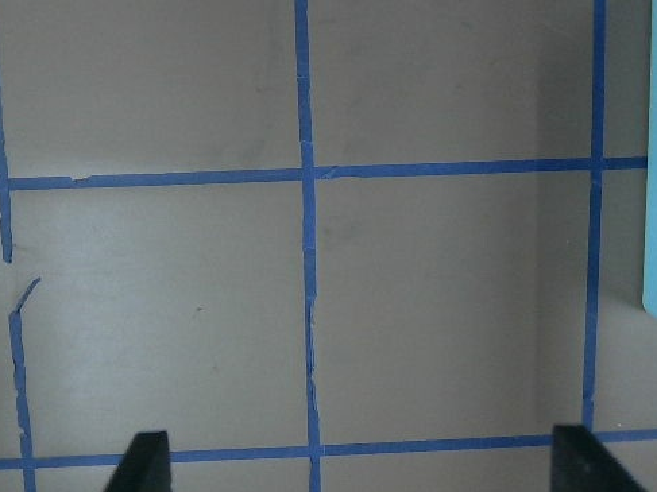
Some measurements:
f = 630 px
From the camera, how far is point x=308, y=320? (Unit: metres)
I'd estimate 0.533 metres.
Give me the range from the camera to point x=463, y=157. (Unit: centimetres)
I'd say 51.5 centimetres.
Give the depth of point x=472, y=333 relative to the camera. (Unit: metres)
Close to 0.544 metres.
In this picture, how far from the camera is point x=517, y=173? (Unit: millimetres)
The depth is 521 millimetres.
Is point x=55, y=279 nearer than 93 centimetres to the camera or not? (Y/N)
Y
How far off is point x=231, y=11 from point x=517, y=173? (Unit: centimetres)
About 26.6 centimetres.
